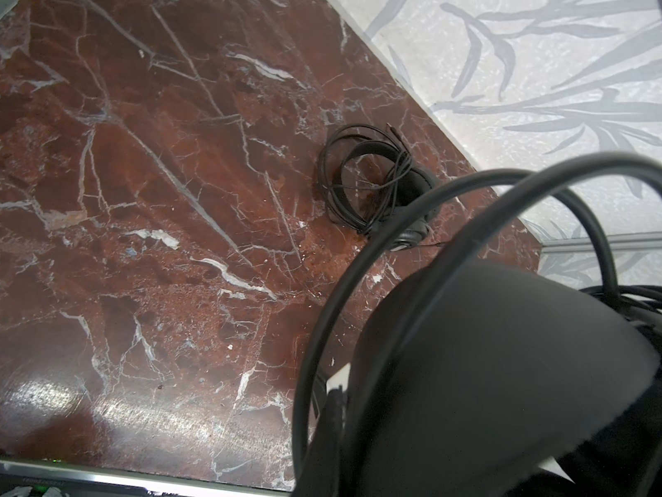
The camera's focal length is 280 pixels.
**Which sits in front relative to the camera, the spot at (159, 174) or the spot at (298, 248)? Format: JSON**
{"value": "spot at (159, 174)"}

**The spot at (461, 61) further away than the spot at (281, 124)? Format: JSON**
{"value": true}

**i need the depth for the spot at (516, 158)
Give it in inches. Format: JSON**
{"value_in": 25.9}

**How far away from the viewer does the spot at (159, 442) sit, in inches? Format: JSON**
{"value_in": 13.9}

**Range to the spot at (511, 47), in inches? Format: JSON**
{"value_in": 18.4}

